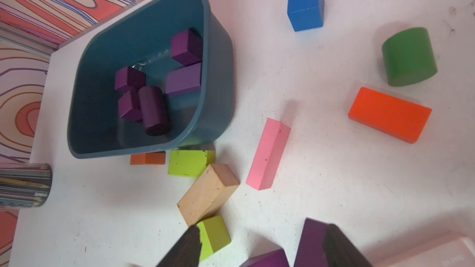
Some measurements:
If you compare the teal storage bin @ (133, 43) and the pink bar, the one nearest the gripper jaws is the pink bar.
